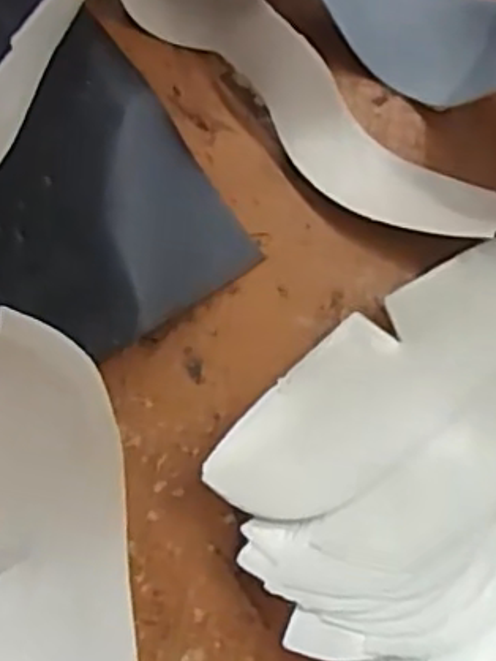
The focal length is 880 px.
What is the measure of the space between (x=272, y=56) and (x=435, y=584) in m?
0.25

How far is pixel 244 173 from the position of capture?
0.43 metres

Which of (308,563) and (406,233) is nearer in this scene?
(308,563)

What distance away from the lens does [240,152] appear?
0.43 m

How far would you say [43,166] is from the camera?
0.39 m

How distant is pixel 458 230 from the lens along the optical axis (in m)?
0.42

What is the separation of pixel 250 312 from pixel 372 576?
12.5 cm

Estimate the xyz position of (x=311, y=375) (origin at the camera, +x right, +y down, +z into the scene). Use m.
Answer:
(0.027, 0.019, 0.402)

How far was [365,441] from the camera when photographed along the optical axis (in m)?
0.40

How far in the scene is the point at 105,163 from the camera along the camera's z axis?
405 mm

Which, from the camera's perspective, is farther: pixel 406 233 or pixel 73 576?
pixel 406 233

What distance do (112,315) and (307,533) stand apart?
0.12m

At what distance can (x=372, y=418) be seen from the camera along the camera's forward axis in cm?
40.6

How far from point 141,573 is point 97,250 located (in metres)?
0.14

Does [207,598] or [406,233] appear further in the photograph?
[406,233]

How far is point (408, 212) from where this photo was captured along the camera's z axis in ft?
1.39

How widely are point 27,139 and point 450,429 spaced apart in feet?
0.76

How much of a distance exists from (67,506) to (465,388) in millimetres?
184

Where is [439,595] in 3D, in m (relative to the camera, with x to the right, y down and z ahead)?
(0.076, 0.106, 0.384)

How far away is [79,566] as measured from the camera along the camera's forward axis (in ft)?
1.21

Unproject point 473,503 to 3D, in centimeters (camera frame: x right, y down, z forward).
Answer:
(9.4, 7.3, 40.1)
